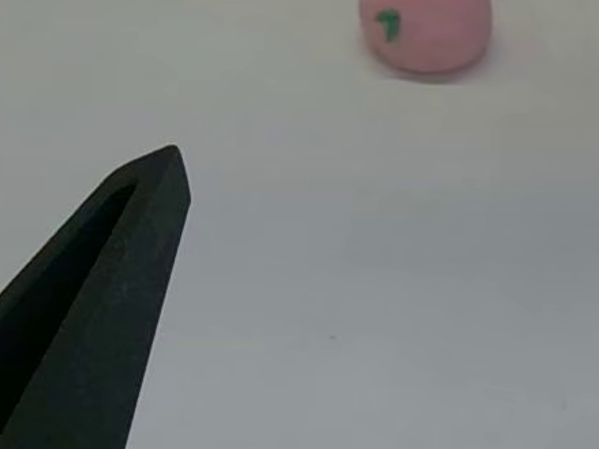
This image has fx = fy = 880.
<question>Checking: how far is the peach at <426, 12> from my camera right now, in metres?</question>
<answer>Its depth is about 0.402 metres.</answer>
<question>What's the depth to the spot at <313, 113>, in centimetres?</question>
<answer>Somewhere near 40.6 centimetres.</answer>
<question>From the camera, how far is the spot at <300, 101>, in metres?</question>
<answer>Its depth is about 0.414 metres.</answer>
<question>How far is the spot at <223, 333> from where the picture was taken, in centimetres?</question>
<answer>The spot at <223, 333> sits about 31.9 centimetres away.</answer>
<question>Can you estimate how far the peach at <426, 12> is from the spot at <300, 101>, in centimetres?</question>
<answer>It's about 7.1 centimetres.</answer>
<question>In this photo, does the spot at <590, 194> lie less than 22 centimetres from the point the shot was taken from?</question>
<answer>No</answer>
